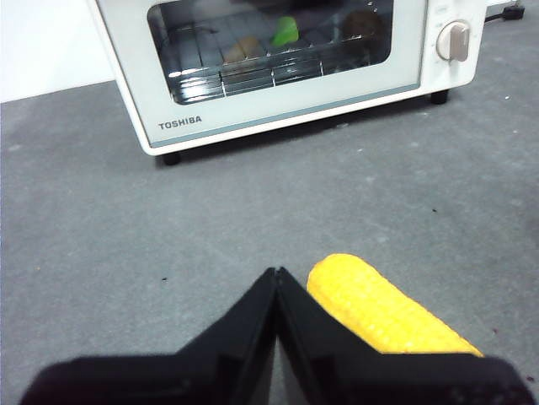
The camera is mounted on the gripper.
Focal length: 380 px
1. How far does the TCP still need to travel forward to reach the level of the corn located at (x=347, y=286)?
~71 mm
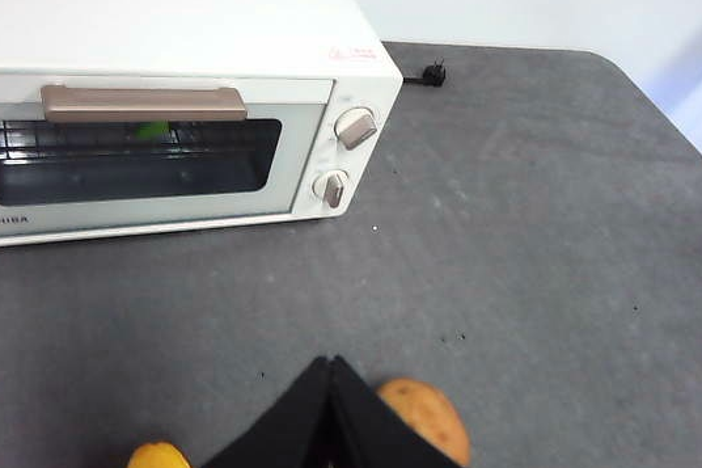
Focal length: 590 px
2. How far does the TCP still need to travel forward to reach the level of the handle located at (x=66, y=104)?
~286 mm
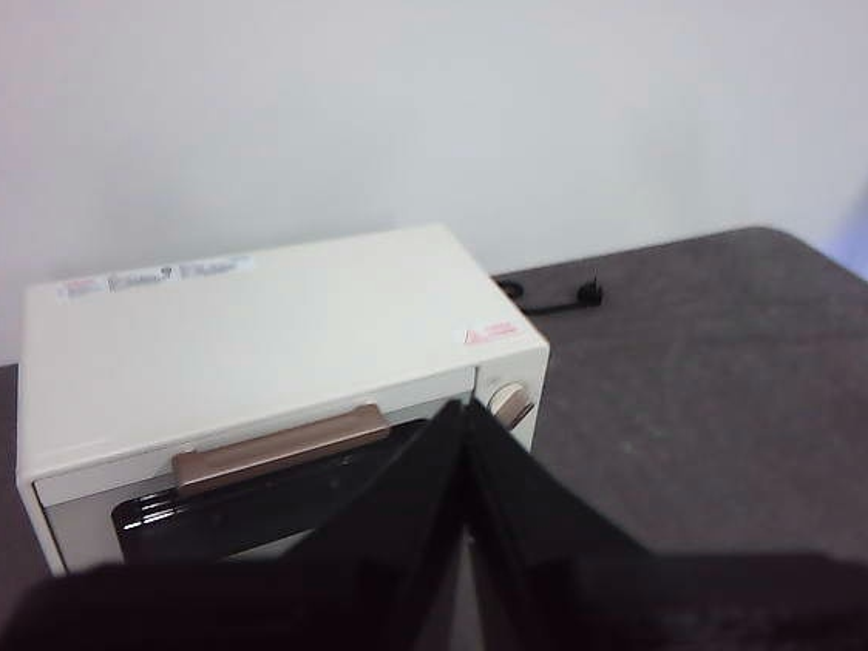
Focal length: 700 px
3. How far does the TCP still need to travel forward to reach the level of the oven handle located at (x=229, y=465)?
~260 mm
